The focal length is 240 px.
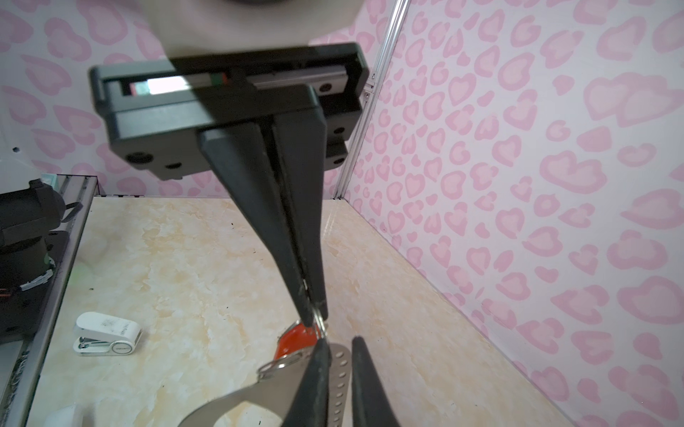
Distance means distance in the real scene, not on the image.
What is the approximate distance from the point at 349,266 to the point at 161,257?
398 mm

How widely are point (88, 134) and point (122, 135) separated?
0.696m

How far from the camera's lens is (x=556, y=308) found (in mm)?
481

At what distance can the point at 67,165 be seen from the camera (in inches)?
21.48

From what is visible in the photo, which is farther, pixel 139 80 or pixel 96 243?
pixel 96 243

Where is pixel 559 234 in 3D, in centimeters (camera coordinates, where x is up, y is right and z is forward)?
(-3.7, 44.1, 48.0)

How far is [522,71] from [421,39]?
0.313 m

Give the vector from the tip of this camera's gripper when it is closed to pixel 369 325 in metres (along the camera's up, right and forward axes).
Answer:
(-0.156, 0.060, 0.382)

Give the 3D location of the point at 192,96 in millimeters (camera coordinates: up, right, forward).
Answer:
(38, -50, 82)

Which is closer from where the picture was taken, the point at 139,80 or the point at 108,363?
the point at 139,80

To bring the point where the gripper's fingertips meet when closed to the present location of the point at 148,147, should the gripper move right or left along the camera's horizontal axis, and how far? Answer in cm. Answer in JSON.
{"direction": "left", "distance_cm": 6.4}

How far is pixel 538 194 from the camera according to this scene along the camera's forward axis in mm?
505

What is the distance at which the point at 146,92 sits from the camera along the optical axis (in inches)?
3.12

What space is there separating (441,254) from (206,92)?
0.694 metres

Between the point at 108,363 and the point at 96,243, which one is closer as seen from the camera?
the point at 108,363

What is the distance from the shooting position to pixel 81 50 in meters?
0.475

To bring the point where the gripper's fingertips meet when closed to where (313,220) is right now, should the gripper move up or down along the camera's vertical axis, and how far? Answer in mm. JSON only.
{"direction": "up", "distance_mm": 48}

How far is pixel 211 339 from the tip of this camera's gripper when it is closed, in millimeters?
351

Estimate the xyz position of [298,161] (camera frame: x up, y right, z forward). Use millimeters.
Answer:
(19, -16, 91)

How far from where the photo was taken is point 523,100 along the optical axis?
52.4cm

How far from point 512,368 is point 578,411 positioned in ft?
0.385

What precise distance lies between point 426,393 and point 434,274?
1.128 feet

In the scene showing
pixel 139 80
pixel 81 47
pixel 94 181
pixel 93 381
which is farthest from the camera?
pixel 94 181

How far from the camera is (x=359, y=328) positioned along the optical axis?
1.509 feet

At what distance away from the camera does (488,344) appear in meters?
0.536

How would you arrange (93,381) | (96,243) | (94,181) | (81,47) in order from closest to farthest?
(93,381) < (96,243) < (81,47) < (94,181)

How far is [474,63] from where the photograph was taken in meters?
0.603
